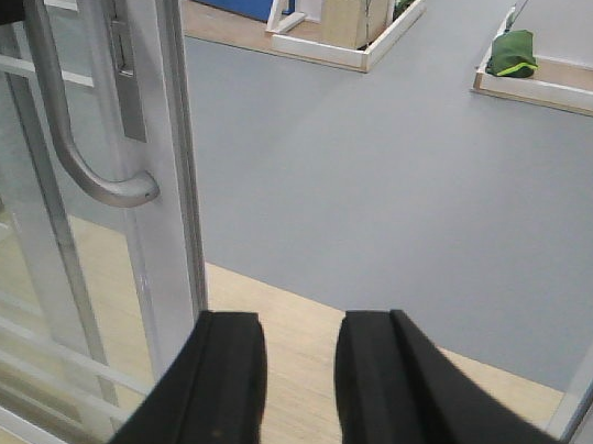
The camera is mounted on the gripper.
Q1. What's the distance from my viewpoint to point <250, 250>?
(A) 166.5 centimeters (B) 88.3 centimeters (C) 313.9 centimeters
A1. (A)

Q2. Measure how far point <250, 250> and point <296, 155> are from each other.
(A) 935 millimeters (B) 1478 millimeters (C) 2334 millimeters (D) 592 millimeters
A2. (D)

